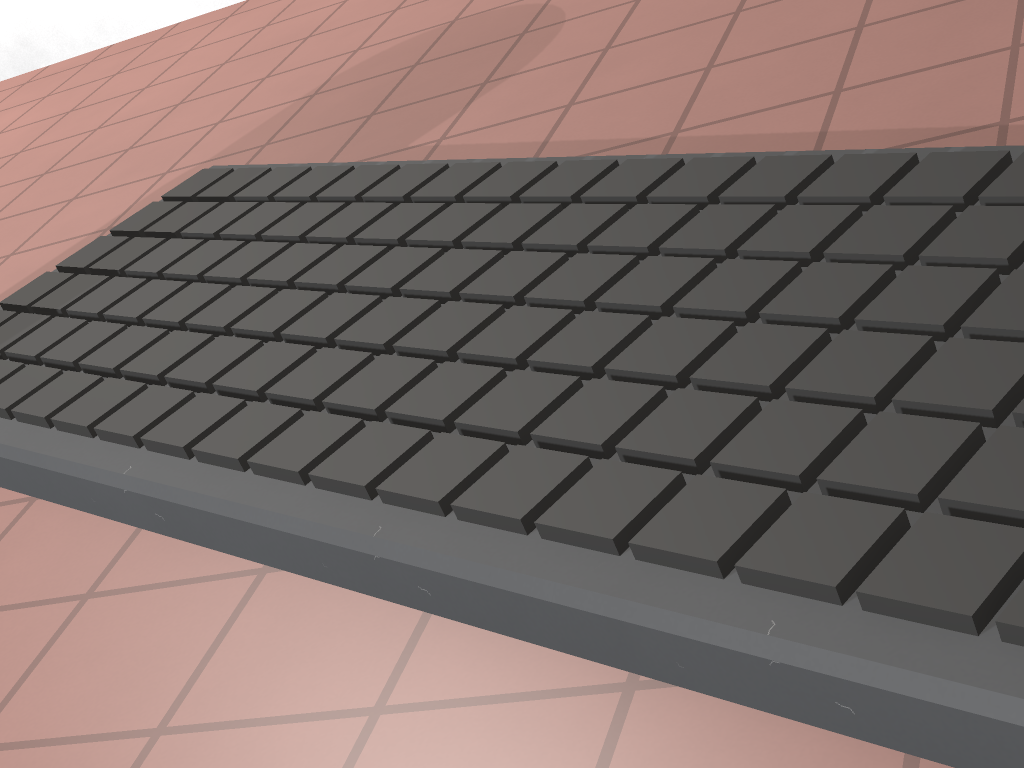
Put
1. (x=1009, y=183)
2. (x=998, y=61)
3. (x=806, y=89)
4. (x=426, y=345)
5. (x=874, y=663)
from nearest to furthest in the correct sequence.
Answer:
(x=874, y=663) < (x=1009, y=183) < (x=426, y=345) < (x=998, y=61) < (x=806, y=89)

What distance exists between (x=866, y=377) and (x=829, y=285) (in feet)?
0.108

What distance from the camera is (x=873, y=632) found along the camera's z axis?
0.197 meters

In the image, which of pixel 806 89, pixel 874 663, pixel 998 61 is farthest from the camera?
pixel 806 89

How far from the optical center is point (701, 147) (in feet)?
1.295

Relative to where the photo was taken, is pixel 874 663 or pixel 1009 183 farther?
pixel 1009 183

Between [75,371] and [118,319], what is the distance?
2.1cm

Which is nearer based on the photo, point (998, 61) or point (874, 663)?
point (874, 663)

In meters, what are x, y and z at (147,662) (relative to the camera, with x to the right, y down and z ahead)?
(-0.062, 0.048, 0.286)

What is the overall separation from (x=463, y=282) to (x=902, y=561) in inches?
5.87

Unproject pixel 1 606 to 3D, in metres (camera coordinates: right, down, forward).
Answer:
(-0.100, 0.043, 0.327)

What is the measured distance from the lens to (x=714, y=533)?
22.2 centimetres

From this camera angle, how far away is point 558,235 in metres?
0.334

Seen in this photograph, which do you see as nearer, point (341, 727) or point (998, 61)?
point (341, 727)

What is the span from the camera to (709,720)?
0.713 ft

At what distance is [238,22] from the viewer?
744mm

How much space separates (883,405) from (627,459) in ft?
0.128

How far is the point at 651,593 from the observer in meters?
0.222

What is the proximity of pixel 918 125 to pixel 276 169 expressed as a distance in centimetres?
17.9

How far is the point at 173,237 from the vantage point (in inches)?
17.38

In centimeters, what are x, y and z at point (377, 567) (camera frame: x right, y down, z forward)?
(-2.1, 2.9, 26.4)

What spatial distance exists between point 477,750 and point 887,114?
19.7cm

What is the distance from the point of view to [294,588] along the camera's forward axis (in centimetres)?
28.9
